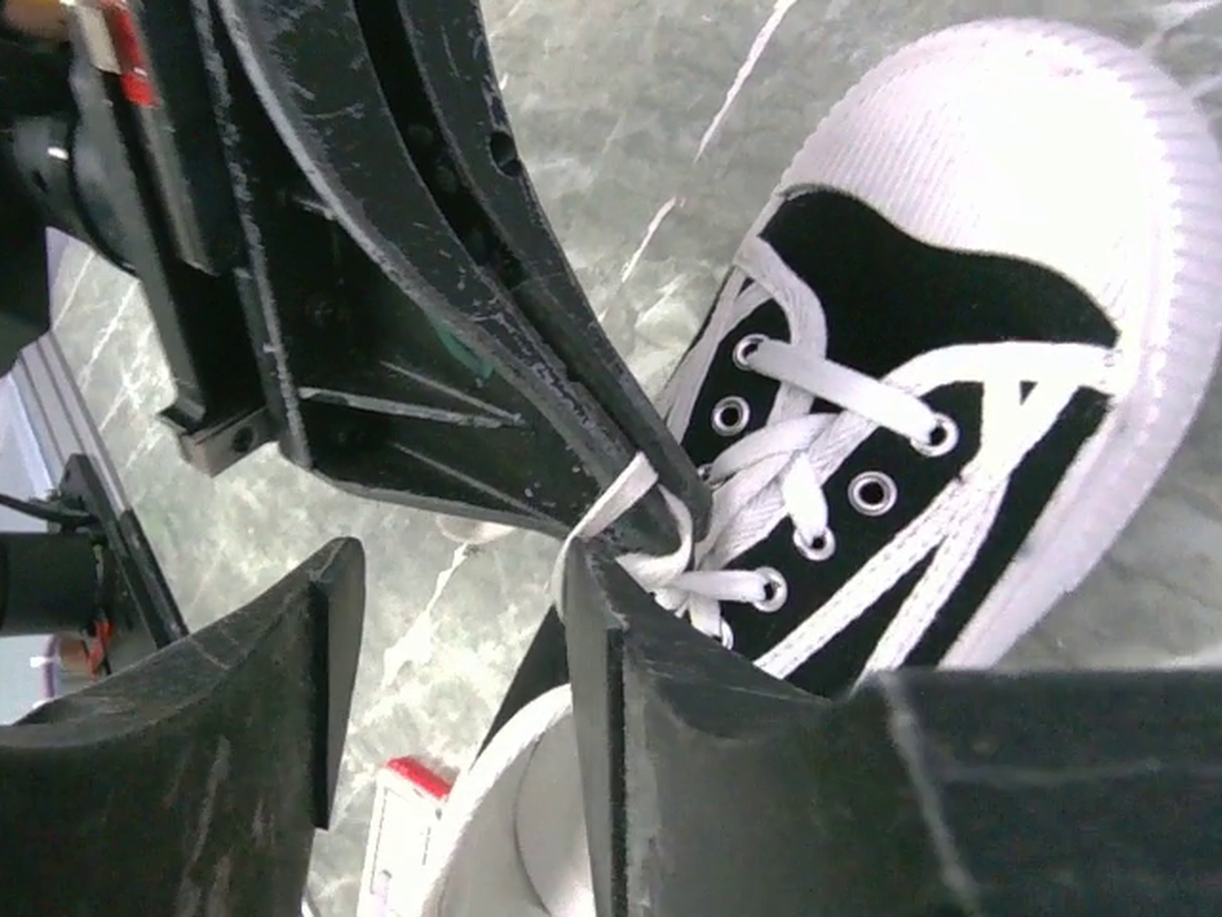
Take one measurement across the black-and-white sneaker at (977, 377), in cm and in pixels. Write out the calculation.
Real span ≈ 9.4 cm
Edge pixels: (748, 237), (1152, 484)
Span in pixels = √((1152 − 748)² + (484 − 237)²) = 474 px
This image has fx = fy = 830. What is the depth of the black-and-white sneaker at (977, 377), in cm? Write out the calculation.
Depth = focal length × real span / span in pixels = 830 × 9.4 / 474 = 16.5 cm
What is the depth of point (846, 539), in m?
0.161
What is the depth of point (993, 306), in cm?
15.8
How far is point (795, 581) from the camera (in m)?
0.161
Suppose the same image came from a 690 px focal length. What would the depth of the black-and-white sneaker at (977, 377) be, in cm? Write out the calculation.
Depth = focal length × real span / span in pixels = 690 × 9.4 / 474 = 13.7 cm
